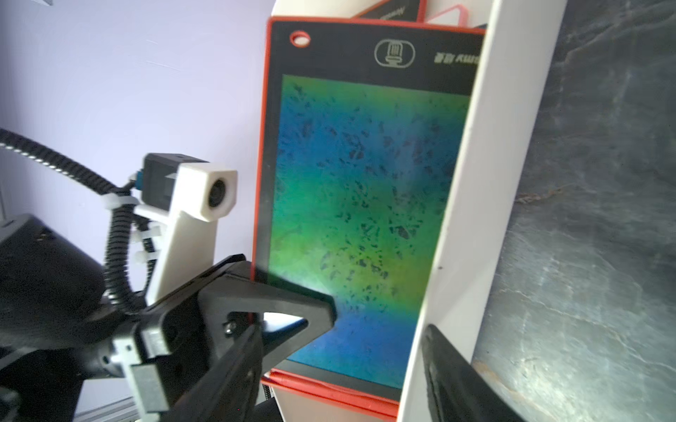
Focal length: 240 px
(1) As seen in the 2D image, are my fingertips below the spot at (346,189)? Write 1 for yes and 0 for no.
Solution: 1
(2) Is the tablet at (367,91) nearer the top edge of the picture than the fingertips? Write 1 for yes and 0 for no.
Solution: 1
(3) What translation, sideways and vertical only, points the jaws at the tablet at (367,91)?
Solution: Right 1.3 centimeters / up 8.2 centimeters
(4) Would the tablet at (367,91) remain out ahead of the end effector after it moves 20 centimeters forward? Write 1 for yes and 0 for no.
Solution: 0
